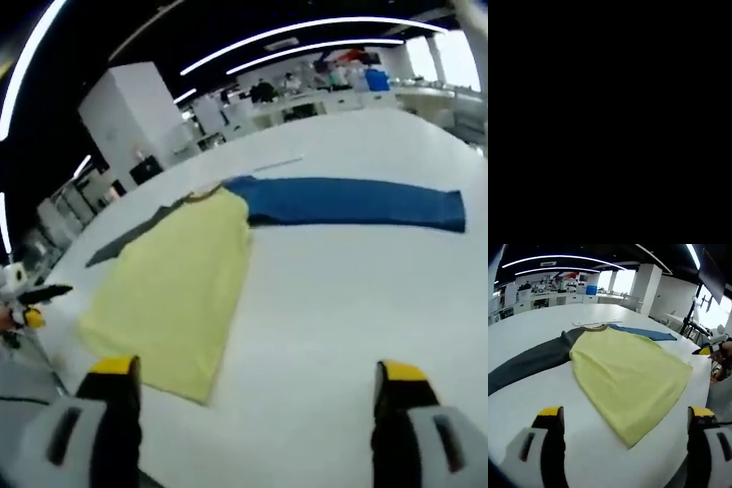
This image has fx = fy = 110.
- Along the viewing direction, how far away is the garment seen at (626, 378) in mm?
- 248 millimetres
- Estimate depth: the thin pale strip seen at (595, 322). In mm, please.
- 524 millimetres
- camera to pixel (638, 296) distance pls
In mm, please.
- 3767 millimetres
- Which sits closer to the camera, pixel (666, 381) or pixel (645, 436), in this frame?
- pixel (645, 436)
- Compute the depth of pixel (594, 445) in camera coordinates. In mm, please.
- 132 millimetres
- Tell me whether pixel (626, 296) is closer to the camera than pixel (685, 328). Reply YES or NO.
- NO
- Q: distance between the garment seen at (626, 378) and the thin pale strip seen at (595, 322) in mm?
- 393 millimetres
